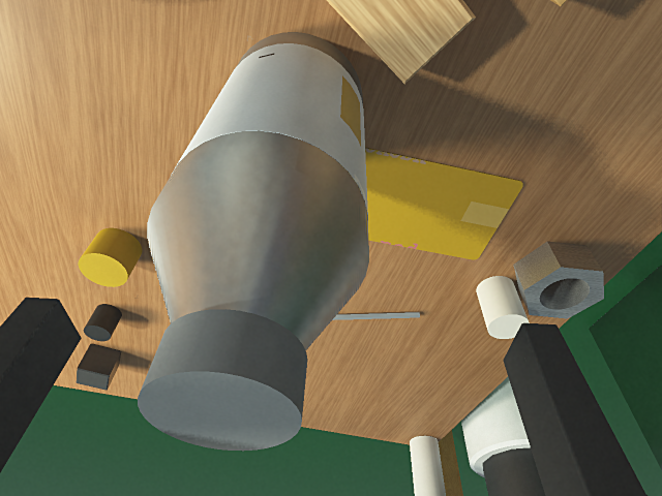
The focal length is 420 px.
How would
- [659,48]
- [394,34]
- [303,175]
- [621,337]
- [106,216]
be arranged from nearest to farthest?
[303,175], [394,34], [659,48], [106,216], [621,337]

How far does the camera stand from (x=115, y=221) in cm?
23.2

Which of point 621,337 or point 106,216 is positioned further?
point 621,337

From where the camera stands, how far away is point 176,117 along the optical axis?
190 mm

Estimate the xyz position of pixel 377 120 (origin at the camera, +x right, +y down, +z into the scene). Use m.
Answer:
(0.020, -0.057, 0.187)

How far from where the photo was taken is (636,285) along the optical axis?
1381 millimetres

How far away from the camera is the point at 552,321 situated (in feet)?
0.899

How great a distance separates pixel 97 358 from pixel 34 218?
12.0 centimetres

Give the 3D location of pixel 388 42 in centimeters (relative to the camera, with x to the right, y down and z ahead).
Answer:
(1.9, -6.9, 14.2)

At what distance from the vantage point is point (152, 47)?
0.170 m

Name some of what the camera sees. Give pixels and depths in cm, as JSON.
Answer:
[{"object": "card", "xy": [434, 204], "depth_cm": 21.5}, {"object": "block", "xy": [98, 367], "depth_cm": 30.1}, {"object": "cap", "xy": [501, 307], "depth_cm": 23.1}, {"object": "bottle", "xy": [258, 245], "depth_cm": 8.5}, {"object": "nut", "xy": [555, 268], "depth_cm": 21.6}, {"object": "cylinder", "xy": [111, 257], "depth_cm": 22.1}]

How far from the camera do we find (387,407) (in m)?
0.357

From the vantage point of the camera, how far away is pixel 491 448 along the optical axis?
14.13 inches

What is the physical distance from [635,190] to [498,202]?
65 millimetres

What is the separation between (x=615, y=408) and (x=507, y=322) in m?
2.162

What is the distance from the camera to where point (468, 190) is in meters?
0.209

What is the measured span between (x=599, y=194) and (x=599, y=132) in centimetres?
3.5
